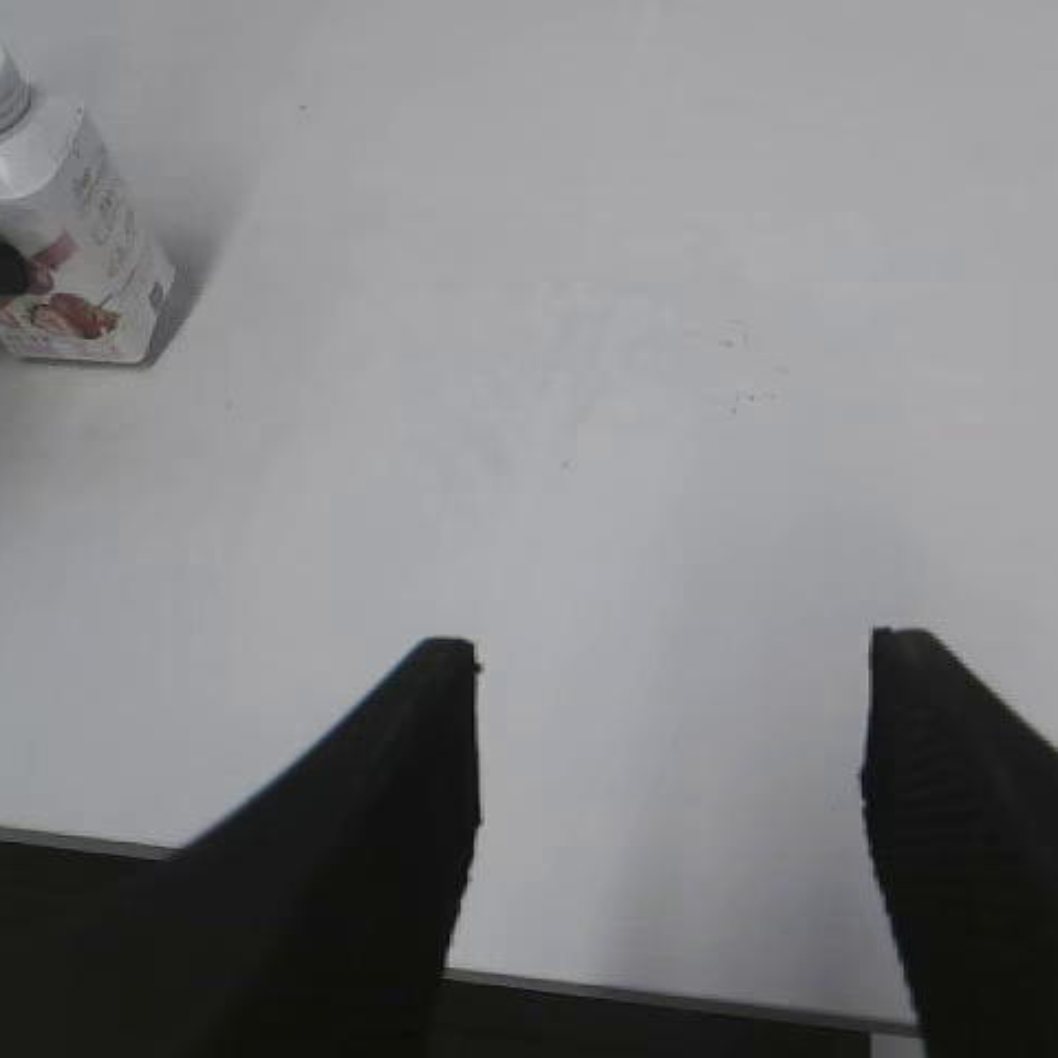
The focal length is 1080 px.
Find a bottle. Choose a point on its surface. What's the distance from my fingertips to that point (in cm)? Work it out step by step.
Where the fingertips would meet: at (677, 715), depth: about 12.1 cm
Bottle: at (71, 234), depth: about 38.6 cm
Ahead = object depth - fingertip depth = 38.6 - 12.1 = 26.5 cm
Right of the fingertips: about -21.7 cm
Down from the fingertips: about -11.5 cm
Total distance = sqrt(ahead^2 + right^2 + down^2) = sqrt(26.5^2 + (-21.7)^2 + (-11.5)^2) = 36.1 cm
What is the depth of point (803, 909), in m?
0.328
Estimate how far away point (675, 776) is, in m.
0.352
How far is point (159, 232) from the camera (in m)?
0.502
